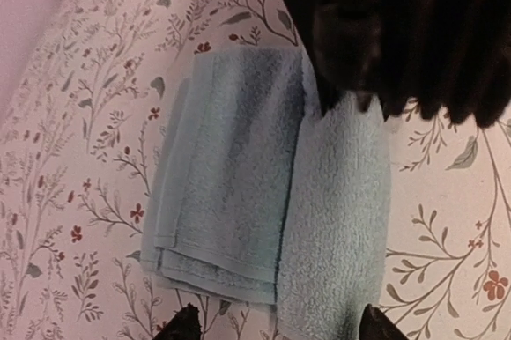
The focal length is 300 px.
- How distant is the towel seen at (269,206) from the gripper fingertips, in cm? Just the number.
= 7.0
